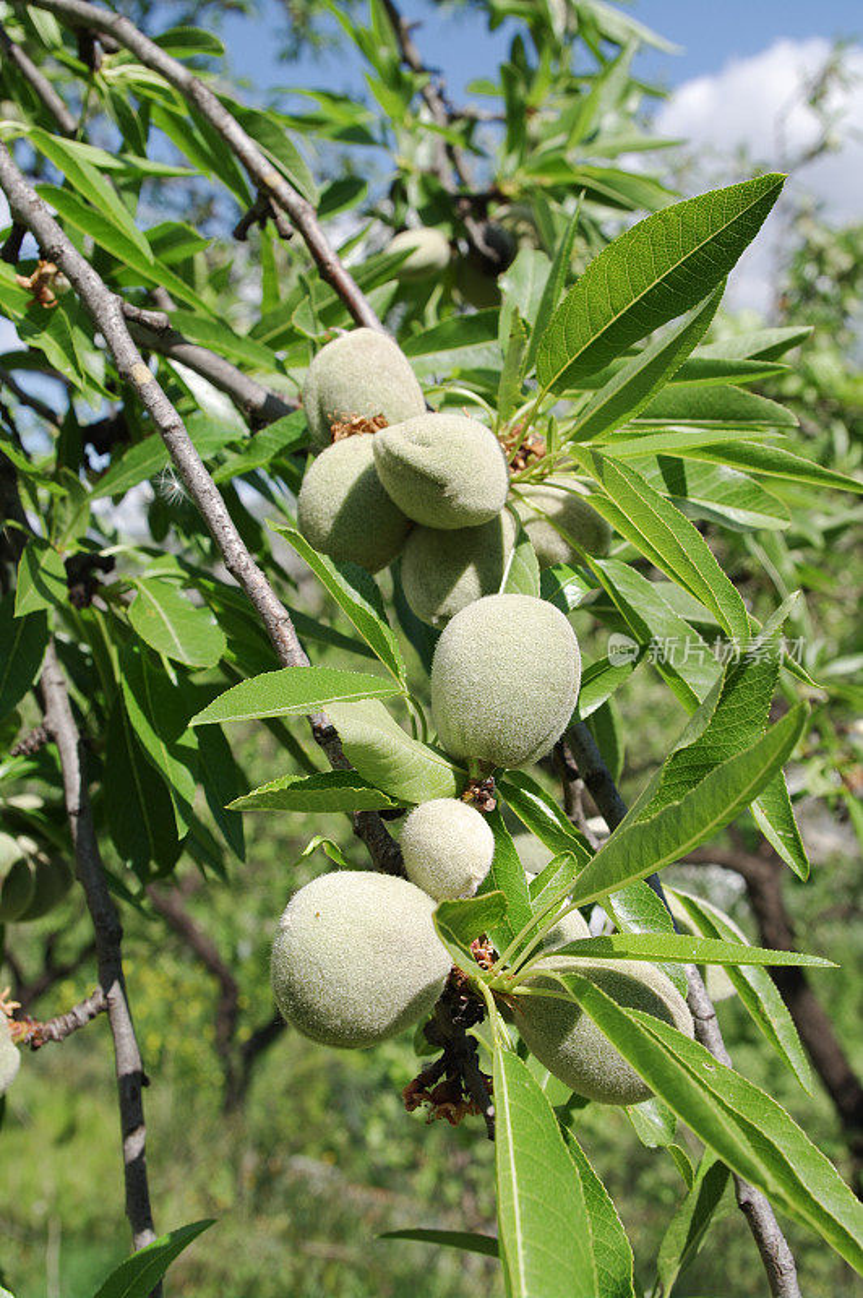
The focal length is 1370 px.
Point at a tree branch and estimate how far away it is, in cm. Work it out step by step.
Position in the image: (104, 948)
Endpoints: (51, 646), (148, 1240)
Size in pixels = sqrt((148 - 51)**2 + (1240 - 646)**2) = 602 px
Physical size ~ 16.4 cm
Depth = focal length * physical size / size in pixels = 1370 * 16.4 / 602 = 37.3 cm
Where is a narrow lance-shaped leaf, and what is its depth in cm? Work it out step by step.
Position in the image: (651, 276)
Endpoints: (537, 370), (781, 176)
Size in pixels = sqrt((781 - 537)**2 + (370 - 176)**2) = 312 px
Physical size ~ 6.5 cm
Depth = focal length * physical size / size in pixels = 1370 * 6.5 / 312 = 28.5 cm
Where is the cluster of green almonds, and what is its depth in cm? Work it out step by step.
Position in the image: (474, 706)
Endpoints: (409, 258), (558, 1076)
Size in pixels = sqrt((558 - 409)**2 + (1076 - 258)**2) = 831 px
Physical size ~ 17.3 cm
Depth = focal length * physical size / size in pixels = 1370 * 17.3 / 831 = 28.5 cm
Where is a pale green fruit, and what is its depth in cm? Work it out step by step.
Position in the image: (357, 958)
Endpoints: (302, 1032), (412, 885)
Size in pixels = sqrt((412 - 302)**2 + (1032 - 885)**2) = 184 px
Physical size ~ 3.5 cm
Depth = focal length * physical size / size in pixels = 1370 * 3.5 / 184 = 26.1 cm
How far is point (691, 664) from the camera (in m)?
0.33
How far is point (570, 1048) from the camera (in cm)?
26.9
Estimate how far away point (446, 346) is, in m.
0.42
